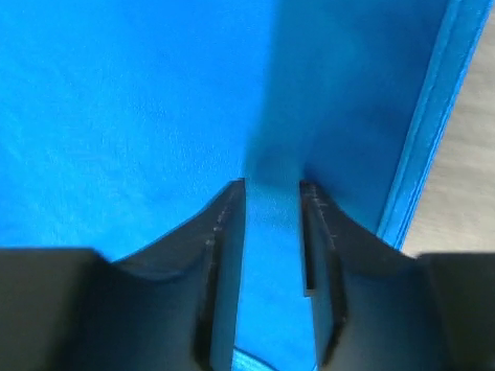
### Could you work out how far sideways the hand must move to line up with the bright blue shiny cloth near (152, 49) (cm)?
4.2 cm to the left

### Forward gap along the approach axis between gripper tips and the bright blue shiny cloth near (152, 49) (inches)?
1.4 in

